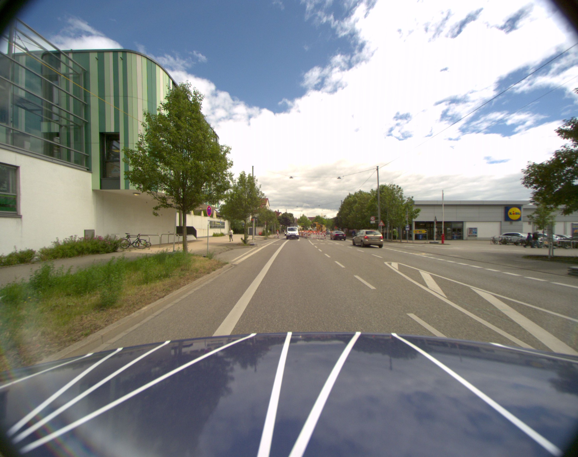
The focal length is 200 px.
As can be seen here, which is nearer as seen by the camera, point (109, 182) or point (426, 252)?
point (109, 182)

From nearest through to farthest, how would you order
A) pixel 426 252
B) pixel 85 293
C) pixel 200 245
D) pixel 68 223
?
pixel 85 293 → pixel 68 223 → pixel 426 252 → pixel 200 245

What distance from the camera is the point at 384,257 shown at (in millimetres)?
11523

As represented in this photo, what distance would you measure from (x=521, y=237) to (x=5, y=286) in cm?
4209

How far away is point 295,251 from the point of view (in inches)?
587

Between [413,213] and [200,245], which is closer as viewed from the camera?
[200,245]

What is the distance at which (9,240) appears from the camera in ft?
26.9

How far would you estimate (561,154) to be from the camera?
12.5m

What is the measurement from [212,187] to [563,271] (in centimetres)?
1439

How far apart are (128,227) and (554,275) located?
22068 mm

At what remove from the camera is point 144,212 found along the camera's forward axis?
1563 cm

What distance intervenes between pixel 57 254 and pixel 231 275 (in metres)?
7.75

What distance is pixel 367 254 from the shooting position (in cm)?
1266

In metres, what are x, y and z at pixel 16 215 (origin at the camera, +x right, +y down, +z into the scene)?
(-11.39, -0.63, 8.45)

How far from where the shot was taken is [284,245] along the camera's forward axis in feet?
70.0

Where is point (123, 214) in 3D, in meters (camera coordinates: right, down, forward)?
(-11.22, -1.07, 13.68)

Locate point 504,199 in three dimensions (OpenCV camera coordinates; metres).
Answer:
(36.38, -5.26, 34.44)

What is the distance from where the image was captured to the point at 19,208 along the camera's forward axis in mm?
8505

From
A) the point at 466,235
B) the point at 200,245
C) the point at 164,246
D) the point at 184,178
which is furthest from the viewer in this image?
the point at 466,235

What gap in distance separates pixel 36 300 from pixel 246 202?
1570cm

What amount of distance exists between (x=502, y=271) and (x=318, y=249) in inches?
392

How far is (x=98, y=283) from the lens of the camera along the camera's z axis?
463 centimetres

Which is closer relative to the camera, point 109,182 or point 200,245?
point 109,182
